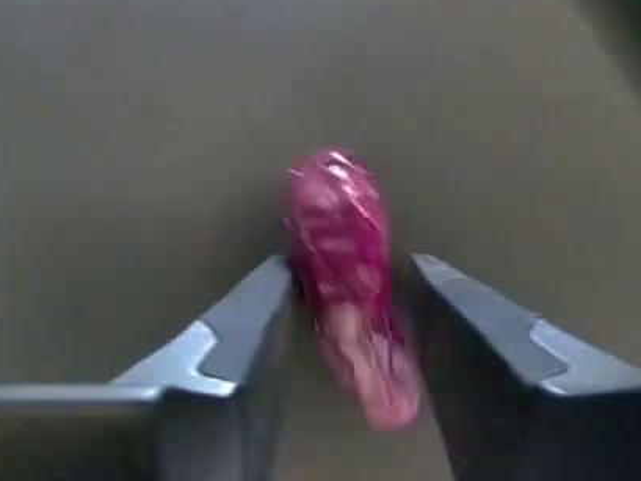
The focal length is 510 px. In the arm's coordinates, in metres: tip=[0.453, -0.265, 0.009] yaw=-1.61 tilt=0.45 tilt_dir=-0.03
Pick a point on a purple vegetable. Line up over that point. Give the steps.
Purple vegetable: pixel (351, 293)
Spot straight below the gripper: (364, 285)
Offset right in the image ≈ -0.003 m
Offset up in the image ≈ 0.000 m
Image right, in the arm's axes = (cos(yaw), sin(yaw)) = (cos(-1.61), sin(-1.61)) = (-0.039, -0.999)
Image up, in the arm's axes = (-sin(yaw), cos(yaw)) = (0.999, -0.039)
Move = offset right × image right + offset up × image up = -0.003 × (-0.039, -0.999) + 0.000 × (0.999, -0.039) = (0.000, 0.003) m
New position = tip + move = (0.453, -0.265) + (0.000, 0.003) = (0.453, -0.262) m
Distance to move = √(0.000² + 0.003²) = 0.003 m
Lined up already (within 0.02 m)? 0.003 < 0.02, so yes
